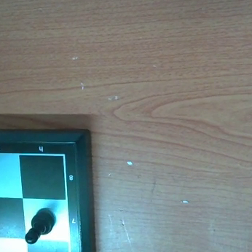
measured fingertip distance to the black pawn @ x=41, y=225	11.9 centimetres
